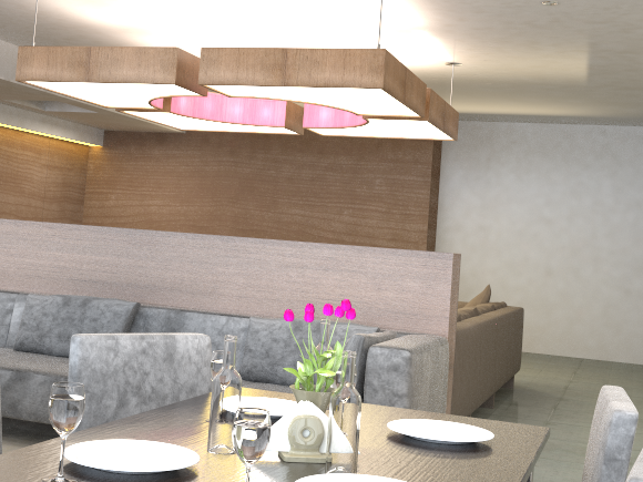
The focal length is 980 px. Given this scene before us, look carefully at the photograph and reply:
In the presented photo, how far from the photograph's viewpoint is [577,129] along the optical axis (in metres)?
10.7

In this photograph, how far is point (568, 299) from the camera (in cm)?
1065

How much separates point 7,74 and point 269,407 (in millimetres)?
6732

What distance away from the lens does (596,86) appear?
829 cm

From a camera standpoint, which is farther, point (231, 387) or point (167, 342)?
point (167, 342)

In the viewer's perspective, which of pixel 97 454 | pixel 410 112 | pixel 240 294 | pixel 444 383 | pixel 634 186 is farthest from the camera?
pixel 634 186

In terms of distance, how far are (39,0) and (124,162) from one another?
5.31 m

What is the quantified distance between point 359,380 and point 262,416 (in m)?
2.68

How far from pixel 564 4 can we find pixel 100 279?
308 cm

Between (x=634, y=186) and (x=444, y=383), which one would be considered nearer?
(x=444, y=383)

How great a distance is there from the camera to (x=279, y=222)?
1114 centimetres

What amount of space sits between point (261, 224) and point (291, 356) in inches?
265

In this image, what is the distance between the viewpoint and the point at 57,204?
11347mm

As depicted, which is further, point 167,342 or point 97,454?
point 167,342

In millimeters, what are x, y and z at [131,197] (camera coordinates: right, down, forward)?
(-2285, -521, 11713)

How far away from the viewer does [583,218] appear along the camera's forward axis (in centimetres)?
1062

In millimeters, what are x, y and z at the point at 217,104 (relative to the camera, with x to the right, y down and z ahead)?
(-817, -1075, 7655)

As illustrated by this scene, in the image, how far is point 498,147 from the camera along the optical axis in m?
10.9

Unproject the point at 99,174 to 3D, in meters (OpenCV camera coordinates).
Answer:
(-2.71, -0.81, 11.86)

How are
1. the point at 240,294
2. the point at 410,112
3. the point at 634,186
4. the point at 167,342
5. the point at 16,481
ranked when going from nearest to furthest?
the point at 16,481 < the point at 167,342 < the point at 240,294 < the point at 410,112 < the point at 634,186

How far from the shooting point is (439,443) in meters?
1.96

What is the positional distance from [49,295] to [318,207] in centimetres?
616

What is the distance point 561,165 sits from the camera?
10703 millimetres
